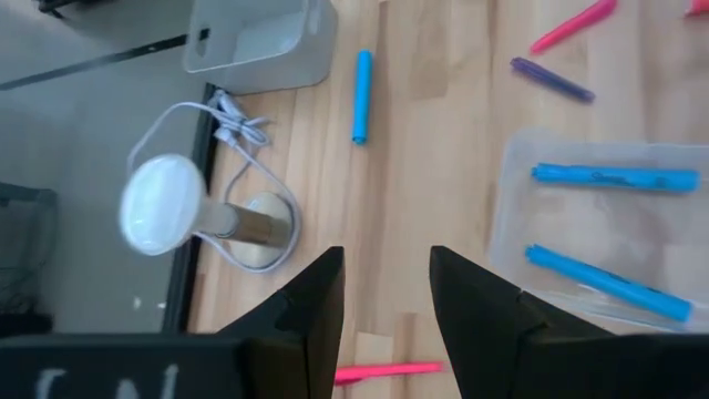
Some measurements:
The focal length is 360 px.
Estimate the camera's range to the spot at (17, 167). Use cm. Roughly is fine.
256 cm
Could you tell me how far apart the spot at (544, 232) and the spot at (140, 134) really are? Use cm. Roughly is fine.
230 cm
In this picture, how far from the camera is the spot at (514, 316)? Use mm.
64 mm
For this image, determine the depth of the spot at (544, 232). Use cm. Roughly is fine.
34 cm
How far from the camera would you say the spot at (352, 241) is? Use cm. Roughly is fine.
42 cm
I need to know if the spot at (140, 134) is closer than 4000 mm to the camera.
Yes
